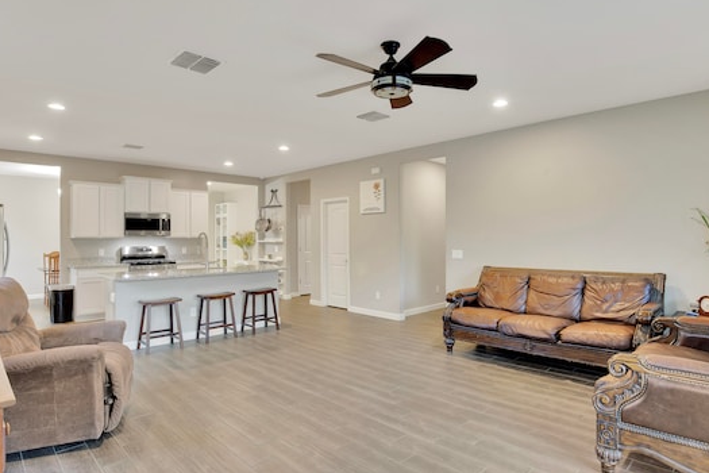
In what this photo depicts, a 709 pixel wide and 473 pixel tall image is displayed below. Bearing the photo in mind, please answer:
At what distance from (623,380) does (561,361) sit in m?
2.25

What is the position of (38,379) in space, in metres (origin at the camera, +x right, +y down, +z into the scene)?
(-1.91, 0.87, 2.54)

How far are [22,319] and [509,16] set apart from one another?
4.04m

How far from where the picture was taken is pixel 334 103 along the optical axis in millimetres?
4378

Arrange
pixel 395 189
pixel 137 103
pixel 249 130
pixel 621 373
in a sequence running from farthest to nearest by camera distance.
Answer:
pixel 395 189 → pixel 249 130 → pixel 137 103 → pixel 621 373

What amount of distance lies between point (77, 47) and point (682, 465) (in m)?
4.77

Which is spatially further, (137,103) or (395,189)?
(395,189)

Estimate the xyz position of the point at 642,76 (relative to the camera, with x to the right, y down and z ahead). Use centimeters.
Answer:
(258, -143, 348)

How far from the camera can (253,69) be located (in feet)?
11.6

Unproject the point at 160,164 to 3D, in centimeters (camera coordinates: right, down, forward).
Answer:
(-364, -135, 787)

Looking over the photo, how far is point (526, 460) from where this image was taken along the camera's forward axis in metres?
2.37

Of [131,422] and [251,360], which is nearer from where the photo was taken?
[131,422]

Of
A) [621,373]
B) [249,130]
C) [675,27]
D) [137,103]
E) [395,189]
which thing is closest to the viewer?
[621,373]

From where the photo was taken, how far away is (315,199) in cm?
831

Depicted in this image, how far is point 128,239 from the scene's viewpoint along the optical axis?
7.92 m

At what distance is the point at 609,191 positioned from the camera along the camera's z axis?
439 centimetres

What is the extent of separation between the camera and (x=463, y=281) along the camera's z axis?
18.9 feet

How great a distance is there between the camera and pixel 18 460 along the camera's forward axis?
2.56 metres

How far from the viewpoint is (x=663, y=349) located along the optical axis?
2639 mm

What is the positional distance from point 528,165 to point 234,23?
383 cm

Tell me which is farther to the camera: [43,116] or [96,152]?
[96,152]

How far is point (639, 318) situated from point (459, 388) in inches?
68.5

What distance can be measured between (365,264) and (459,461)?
4.96 metres
